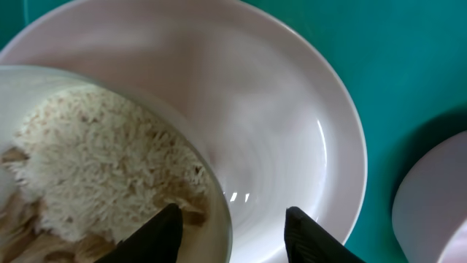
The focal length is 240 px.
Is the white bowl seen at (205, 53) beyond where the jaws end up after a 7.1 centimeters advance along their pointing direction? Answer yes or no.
no
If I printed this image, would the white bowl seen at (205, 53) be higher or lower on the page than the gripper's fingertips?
higher
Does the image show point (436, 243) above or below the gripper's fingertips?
below
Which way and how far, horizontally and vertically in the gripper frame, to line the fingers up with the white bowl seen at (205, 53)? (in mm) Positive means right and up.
(-12, 57)
